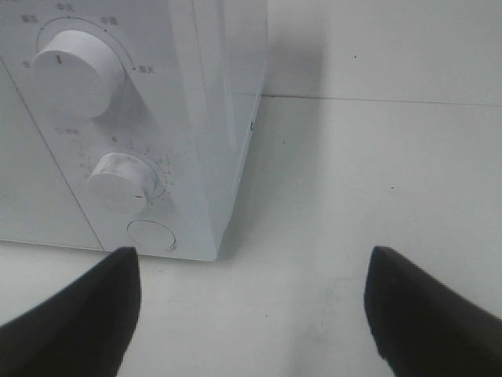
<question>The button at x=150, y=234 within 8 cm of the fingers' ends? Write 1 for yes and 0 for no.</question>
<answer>0</answer>
